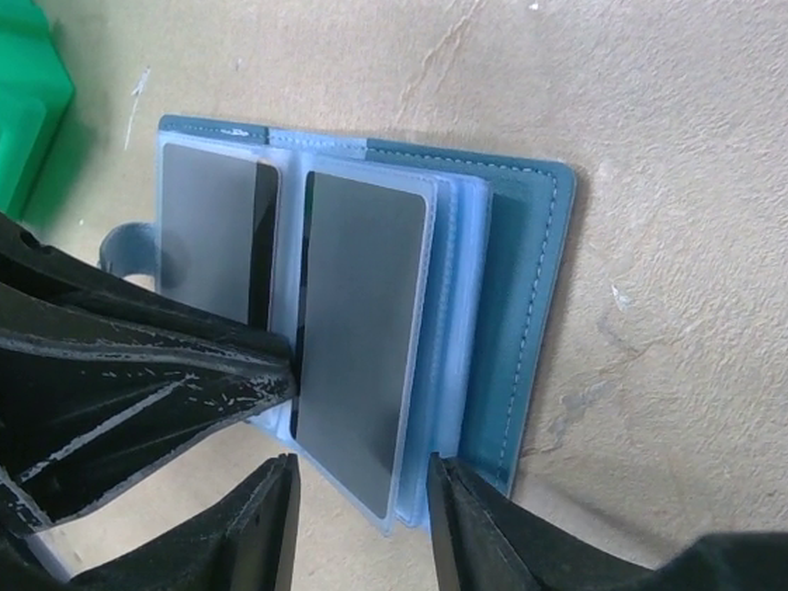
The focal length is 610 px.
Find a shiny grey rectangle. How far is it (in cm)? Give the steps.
Location: (363, 219)
Edge pixels: (349, 488), (369, 184)
Apparent span = sqrt((369 - 349)^2 + (488 - 184)^2) = 305 px
Real span: about 8.7 cm
Depth = focal length * real span / apparent span = 610 * 8.7 / 305 = 17.4 cm
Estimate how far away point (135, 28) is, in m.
0.234
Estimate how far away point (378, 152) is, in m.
0.170
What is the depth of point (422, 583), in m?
0.185
